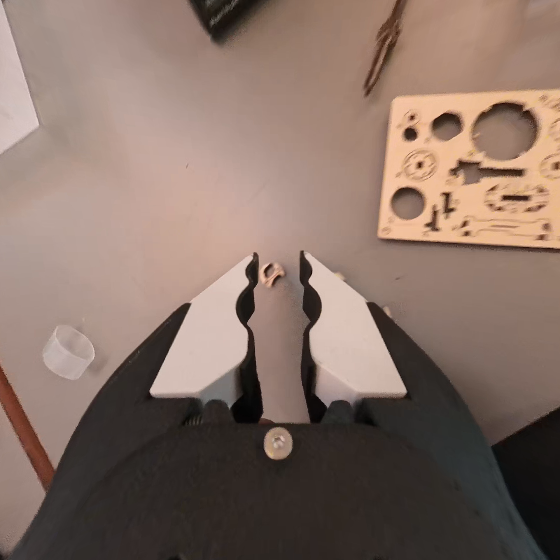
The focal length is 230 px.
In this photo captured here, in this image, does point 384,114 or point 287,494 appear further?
point 384,114

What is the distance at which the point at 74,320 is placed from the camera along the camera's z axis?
216mm

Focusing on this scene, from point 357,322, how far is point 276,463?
5.2 centimetres

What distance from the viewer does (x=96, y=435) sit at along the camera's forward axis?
0.054 metres

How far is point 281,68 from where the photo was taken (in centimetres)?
17.8

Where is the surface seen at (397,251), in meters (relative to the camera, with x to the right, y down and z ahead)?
(0.079, -0.019, 0.158)

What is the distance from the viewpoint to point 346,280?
0.165 metres

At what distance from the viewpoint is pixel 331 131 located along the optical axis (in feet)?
0.555

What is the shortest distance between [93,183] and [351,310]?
25.5 cm

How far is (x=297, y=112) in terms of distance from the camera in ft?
0.574

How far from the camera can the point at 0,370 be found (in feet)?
0.767

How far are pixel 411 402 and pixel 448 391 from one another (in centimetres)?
1.2

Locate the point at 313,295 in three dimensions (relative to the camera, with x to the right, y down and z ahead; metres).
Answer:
(0.014, 0.006, 0.100)

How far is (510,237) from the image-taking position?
14.0 centimetres

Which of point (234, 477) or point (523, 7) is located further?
point (523, 7)

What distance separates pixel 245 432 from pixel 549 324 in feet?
0.619

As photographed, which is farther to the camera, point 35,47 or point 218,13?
point 35,47

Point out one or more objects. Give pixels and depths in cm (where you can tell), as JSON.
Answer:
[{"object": "grey table", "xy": [181, 181], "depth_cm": 19.5}, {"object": "small pale wood scrap", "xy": [271, 274], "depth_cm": 17.7}, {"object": "clear plastic cap", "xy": [68, 351]}]
